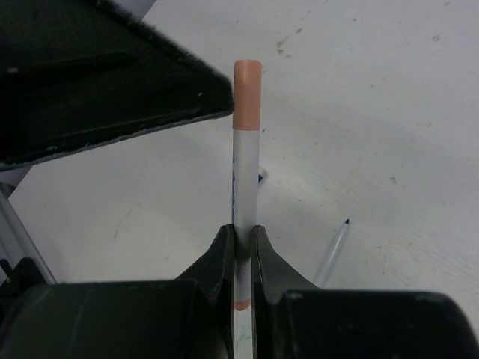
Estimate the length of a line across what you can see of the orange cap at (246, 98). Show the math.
Real span ≈ 2.8 cm
Opposite edges: (246, 129), (248, 60)
Span in the image = sqrt((248 - 246)^2 + (129 - 60)^2) = 69 px
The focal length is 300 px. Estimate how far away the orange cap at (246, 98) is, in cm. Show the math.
Depth = focal length * real span / span in the image = 300 * 2.8 / 69 = 12.2 cm
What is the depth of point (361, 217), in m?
0.296
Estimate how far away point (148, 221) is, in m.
0.395
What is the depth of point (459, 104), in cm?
29.2
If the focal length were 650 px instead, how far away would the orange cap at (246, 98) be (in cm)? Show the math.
Depth = focal length * real span / span in the image = 650 * 2.8 / 69 = 26.4 cm
